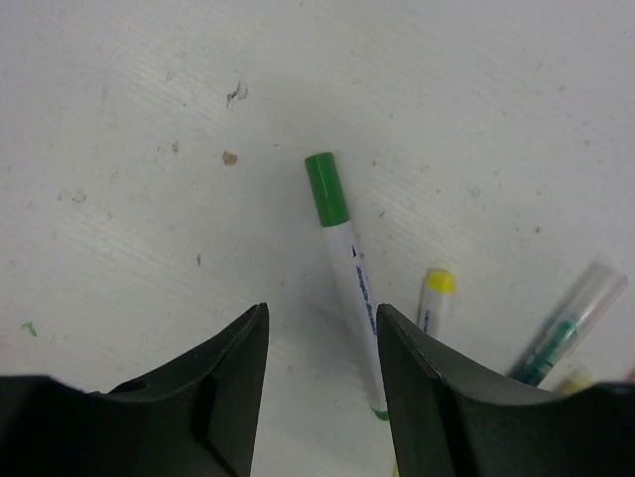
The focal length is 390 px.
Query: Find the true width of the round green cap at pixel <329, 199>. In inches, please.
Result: About 0.5 in
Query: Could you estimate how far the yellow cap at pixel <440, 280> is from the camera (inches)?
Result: About 6.7 in
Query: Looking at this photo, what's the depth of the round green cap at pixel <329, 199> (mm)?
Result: About 165 mm
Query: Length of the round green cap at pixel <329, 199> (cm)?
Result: About 3.1 cm
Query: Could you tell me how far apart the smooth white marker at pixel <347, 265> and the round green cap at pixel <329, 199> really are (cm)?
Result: About 3.1 cm
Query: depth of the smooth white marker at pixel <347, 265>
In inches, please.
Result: About 6.8 in
